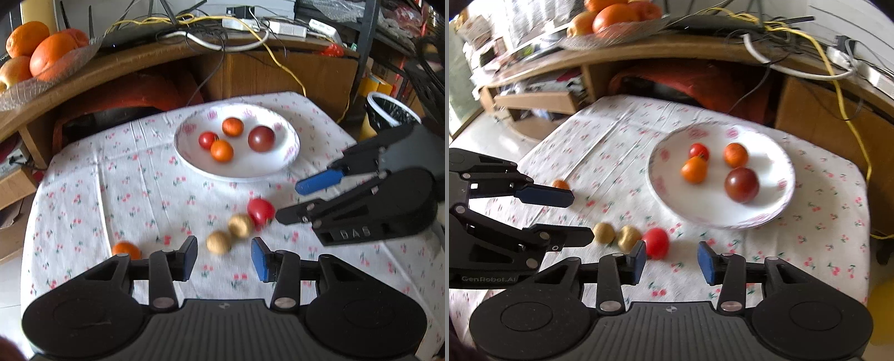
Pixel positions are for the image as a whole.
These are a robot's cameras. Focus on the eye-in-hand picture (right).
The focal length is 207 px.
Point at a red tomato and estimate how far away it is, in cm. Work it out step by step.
Position in the image: (656, 243)
Edge pixels: (652, 228), (662, 259)
Size in pixels = √((662 − 652)² + (259 − 228)²) = 33 px
Actual size ≈ 3.3 cm
Depth = focal length × actual size / size in pixels = 207 × 3.3 / 33 = 20.7 cm
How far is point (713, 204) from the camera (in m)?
0.238
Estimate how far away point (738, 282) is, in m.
0.075
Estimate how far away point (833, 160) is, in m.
0.260
